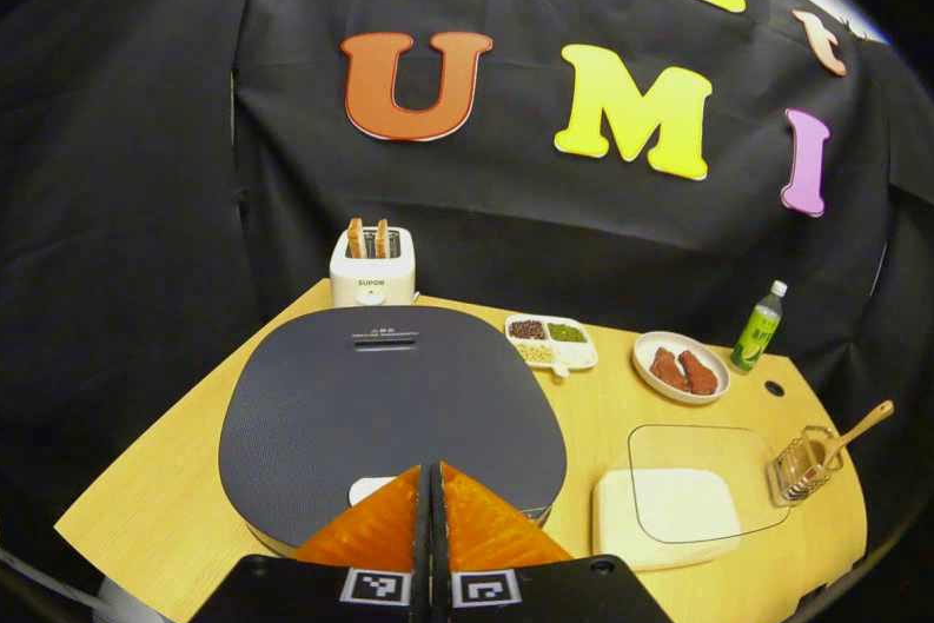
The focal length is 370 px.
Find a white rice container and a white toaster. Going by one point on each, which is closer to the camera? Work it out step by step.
White rice container: at (662, 517), depth ~ 28.2 cm
White toaster: at (370, 267), depth ~ 49.0 cm
Compare the depths: 28.2 < 49.0
Closer to the camera: white rice container
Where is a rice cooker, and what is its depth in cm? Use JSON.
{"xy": [389, 411], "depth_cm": 19.9}
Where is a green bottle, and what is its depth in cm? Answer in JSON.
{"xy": [759, 325], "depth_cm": 50.4}
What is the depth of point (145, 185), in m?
0.52
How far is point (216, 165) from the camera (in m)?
0.65
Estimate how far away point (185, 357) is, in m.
0.75
